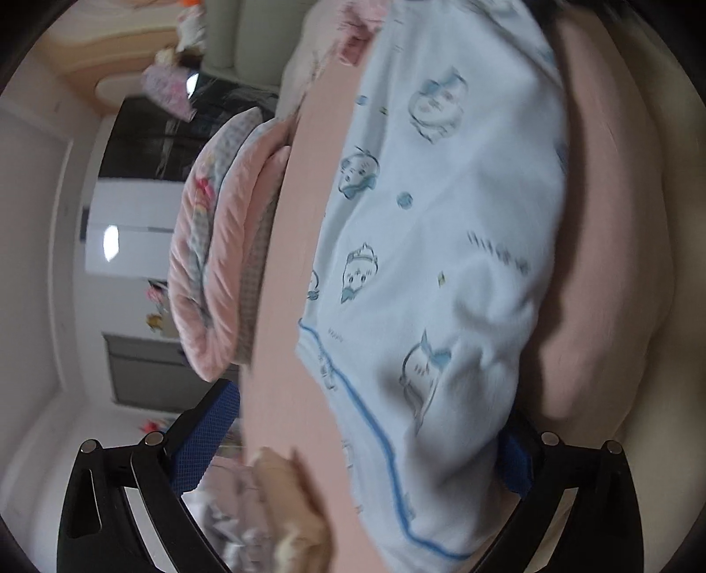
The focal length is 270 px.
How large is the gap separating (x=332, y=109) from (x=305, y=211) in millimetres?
214

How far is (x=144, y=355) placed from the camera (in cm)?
264.3

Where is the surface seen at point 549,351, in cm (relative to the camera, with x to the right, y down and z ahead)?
(8.4, 2.1, 9.1)

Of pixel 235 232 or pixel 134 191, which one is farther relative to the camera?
pixel 134 191

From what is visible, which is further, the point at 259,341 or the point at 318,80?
the point at 259,341

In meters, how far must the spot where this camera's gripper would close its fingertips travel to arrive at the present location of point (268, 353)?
0.652

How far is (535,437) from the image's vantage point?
2.84 inches

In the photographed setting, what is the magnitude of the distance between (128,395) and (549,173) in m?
4.039

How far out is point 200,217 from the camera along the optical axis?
0.877 meters

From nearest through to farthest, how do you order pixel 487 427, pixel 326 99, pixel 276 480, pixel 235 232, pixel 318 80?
pixel 487 427
pixel 276 480
pixel 326 99
pixel 318 80
pixel 235 232

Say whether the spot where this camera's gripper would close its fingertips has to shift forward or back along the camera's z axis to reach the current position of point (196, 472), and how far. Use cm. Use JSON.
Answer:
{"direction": "back", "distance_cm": 6.2}

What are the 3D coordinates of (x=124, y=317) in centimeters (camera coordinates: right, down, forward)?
(-274.6, 21.0, 249.2)

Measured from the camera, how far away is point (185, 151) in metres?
2.067

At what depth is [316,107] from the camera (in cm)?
57.8

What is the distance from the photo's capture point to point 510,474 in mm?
73

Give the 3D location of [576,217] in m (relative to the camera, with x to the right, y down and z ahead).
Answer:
(0.095, -0.035, 0.081)

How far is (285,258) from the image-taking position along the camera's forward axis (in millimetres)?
625

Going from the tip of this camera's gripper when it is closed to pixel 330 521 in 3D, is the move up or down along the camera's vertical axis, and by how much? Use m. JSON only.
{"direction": "down", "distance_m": 0.254}

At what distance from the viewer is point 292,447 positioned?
443mm

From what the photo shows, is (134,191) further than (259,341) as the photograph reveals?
Yes

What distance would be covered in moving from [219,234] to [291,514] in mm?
855

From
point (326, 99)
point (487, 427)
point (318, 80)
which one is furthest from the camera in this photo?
point (318, 80)

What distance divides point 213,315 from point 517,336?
3.480 ft

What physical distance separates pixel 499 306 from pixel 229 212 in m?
0.914

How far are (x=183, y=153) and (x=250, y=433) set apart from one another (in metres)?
2.609

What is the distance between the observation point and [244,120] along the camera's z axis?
82.0 cm

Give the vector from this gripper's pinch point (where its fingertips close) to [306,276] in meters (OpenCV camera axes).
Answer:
(-0.070, -0.074, 0.310)
